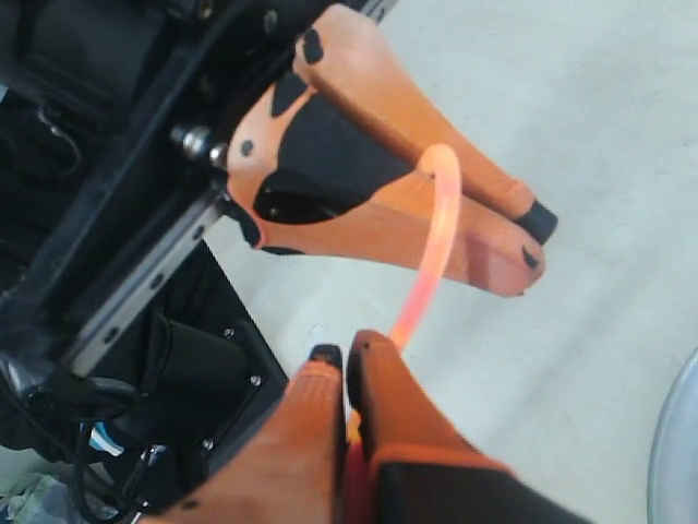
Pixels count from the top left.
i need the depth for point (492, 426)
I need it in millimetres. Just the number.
344
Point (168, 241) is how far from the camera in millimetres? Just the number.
158
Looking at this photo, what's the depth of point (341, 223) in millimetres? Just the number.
142
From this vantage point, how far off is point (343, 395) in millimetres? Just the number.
93
